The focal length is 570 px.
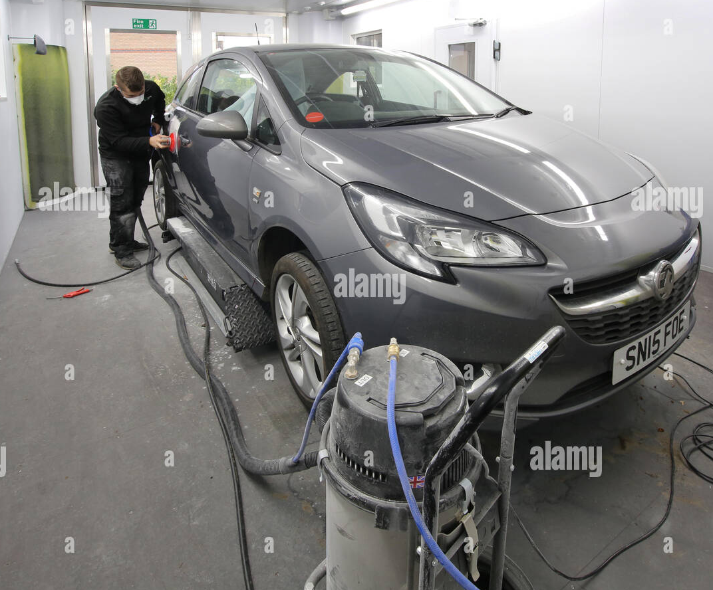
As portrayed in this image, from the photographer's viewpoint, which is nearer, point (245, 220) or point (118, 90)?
point (245, 220)

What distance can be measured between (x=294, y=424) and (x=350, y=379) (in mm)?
1204

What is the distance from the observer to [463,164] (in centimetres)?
195

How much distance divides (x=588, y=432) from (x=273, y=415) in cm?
127

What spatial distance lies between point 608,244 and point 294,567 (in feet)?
4.39

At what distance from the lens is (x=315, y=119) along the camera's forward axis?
2349mm

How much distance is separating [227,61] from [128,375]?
176 cm

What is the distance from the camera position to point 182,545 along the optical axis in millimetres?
1697

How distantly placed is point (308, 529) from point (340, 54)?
222 cm

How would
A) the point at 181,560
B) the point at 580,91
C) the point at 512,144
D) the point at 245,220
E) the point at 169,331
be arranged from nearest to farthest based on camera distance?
the point at 181,560 → the point at 512,144 → the point at 245,220 → the point at 169,331 → the point at 580,91

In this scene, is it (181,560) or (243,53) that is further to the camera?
(243,53)

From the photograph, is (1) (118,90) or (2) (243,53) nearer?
(2) (243,53)

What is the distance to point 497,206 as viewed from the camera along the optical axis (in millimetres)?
1760

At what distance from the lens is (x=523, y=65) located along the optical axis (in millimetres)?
5622

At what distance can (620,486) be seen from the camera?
6.33ft

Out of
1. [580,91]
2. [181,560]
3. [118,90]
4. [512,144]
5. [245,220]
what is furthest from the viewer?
[580,91]

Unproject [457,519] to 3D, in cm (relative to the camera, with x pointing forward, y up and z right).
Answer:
(112, -45, 20)

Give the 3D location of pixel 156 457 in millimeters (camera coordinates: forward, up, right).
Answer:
(2123, -605, -742)

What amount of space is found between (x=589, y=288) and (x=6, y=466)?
2114 mm

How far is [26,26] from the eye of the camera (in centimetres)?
755

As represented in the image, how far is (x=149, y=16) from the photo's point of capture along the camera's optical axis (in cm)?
894

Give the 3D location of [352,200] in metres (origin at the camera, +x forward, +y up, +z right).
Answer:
(1.87, 0.31, -0.01)

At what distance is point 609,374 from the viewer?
68.6 inches
